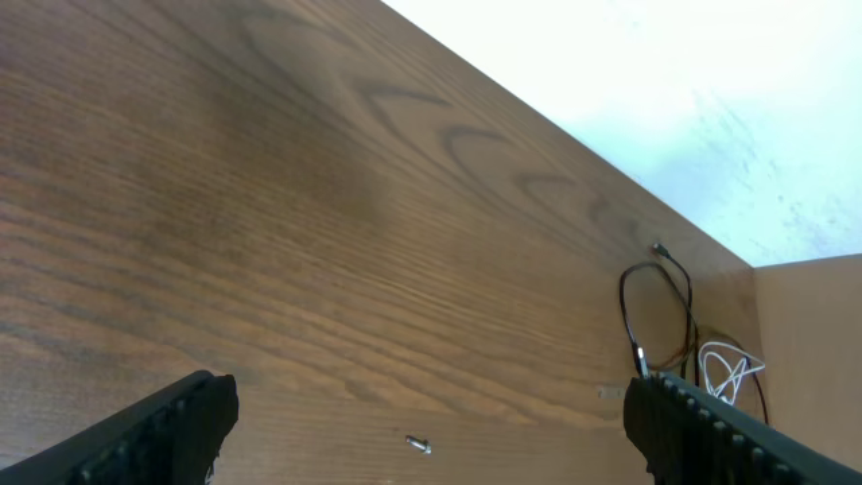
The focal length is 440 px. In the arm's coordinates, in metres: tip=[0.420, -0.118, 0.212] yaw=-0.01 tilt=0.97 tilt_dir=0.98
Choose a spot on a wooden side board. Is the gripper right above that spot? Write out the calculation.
Wooden side board: pixel (303, 220)
Spot straight below the gripper: (201, 382)
Offset right in the picture ~ 0.050 m
Offset up in the picture ~ 0.114 m
Picture right, in the arm's axes = (cos(yaw), sin(yaw)) = (cos(-0.01), sin(-0.01)) = (1.000, -0.010)
Picture up, in the arm's axes = (-sin(yaw), cos(yaw)) = (0.010, 1.000)
Move = offset right * picture right + offset up * picture up = 0.050 * (1.000, -0.010) + 0.114 * (0.010, 1.000) = (0.051, 0.114) m
New position = tip + move = (0.420, -0.118) + (0.051, 0.114) = (0.471, -0.004) m
Length of the move = sqrt(0.051**2 + 0.114**2) = 0.125 m
Lined up (within 0.02 m)? 0.125 >= 0.02, so no
